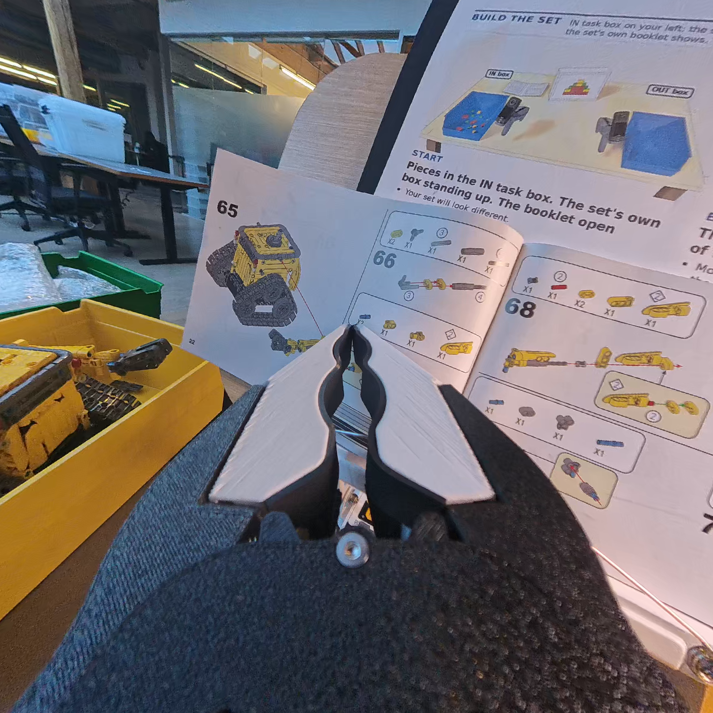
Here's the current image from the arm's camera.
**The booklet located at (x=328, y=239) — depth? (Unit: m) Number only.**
0.162

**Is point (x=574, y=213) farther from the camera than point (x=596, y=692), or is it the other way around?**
point (x=574, y=213)

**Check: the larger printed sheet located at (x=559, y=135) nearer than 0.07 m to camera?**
No.

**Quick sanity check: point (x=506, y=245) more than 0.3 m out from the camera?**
No.

